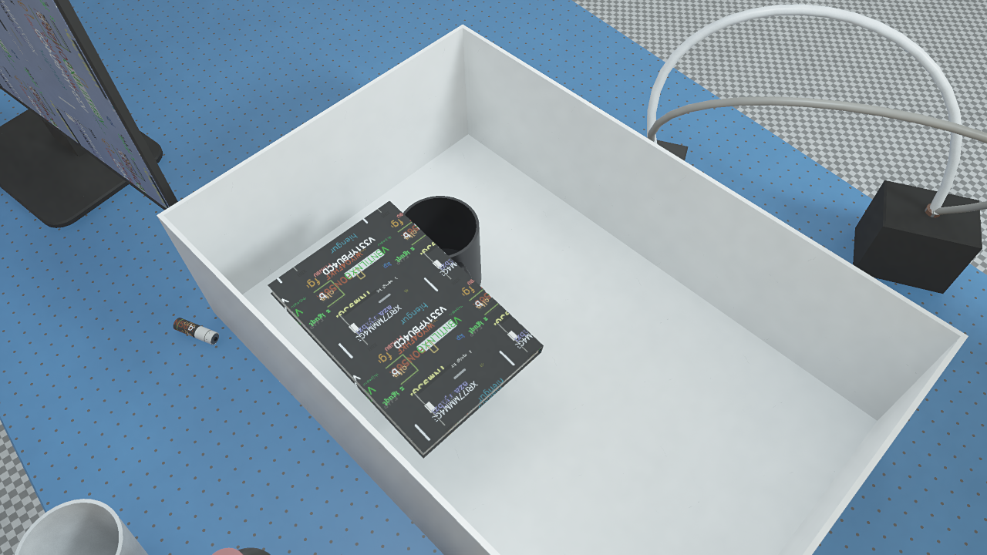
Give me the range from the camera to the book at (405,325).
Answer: 691 mm.
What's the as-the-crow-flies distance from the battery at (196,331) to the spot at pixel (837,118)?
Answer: They're about 2174 mm apart.
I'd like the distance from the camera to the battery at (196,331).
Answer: About 806 mm from the camera.
